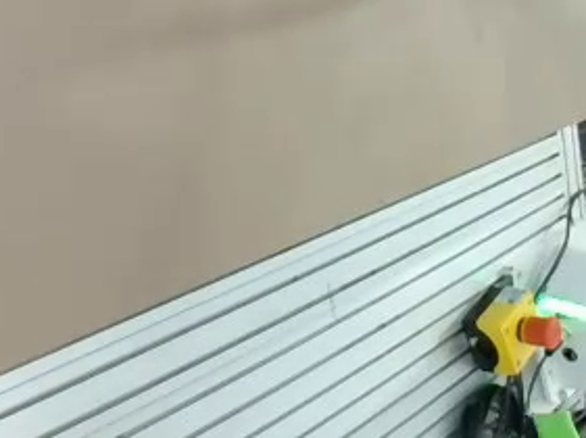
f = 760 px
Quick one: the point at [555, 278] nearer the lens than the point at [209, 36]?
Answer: no
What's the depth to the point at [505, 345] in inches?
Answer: Roughly 33.1 inches.
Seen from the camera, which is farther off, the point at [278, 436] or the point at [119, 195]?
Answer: The point at [278, 436].
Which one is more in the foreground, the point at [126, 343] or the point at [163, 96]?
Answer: It looks like the point at [163, 96] is nearer.
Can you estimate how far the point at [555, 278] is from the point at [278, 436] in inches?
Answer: Around 18.6 inches, point to point.
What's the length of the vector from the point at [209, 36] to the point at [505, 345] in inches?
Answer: 21.9 inches or so.
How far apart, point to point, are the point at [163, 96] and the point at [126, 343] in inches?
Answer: They're about 9.1 inches apart.
